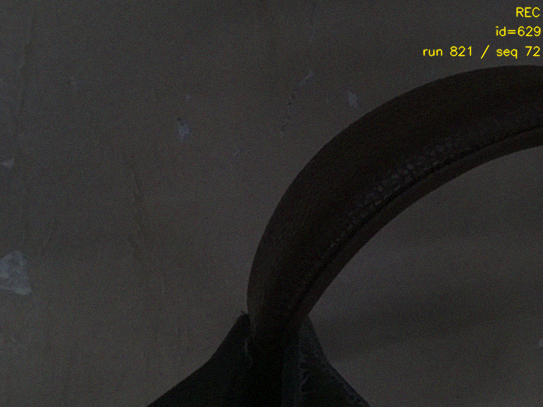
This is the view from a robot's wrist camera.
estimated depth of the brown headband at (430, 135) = 110 mm
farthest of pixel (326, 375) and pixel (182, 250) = pixel (182, 250)
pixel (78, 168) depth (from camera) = 219 mm
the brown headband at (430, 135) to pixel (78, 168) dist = 150 mm
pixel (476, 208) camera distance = 261 mm
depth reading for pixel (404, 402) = 271 mm
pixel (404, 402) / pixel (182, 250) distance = 134 mm
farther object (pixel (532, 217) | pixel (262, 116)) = pixel (532, 217)
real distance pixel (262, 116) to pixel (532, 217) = 143 mm
